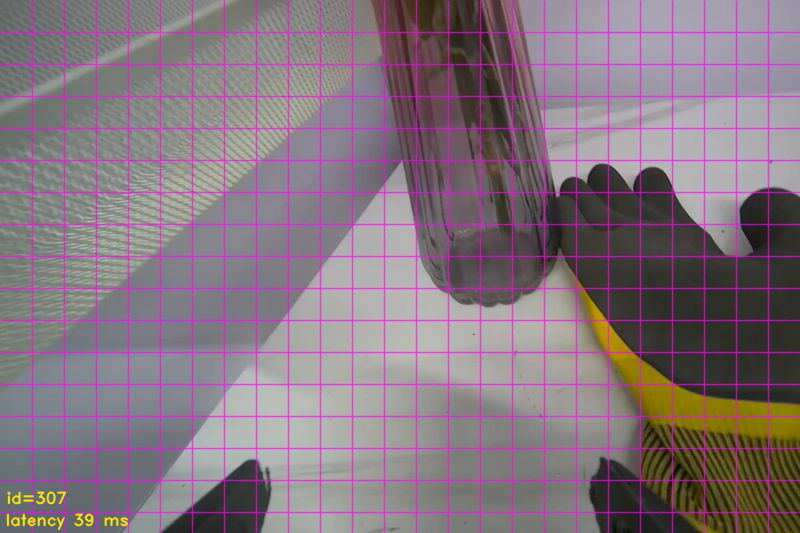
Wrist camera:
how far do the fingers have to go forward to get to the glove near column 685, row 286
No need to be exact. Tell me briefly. 11 centimeters forward.
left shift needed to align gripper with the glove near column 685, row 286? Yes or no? no
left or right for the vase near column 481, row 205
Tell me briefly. Going by the photo, right.
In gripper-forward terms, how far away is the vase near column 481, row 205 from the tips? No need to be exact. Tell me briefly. It's 15 centimeters.
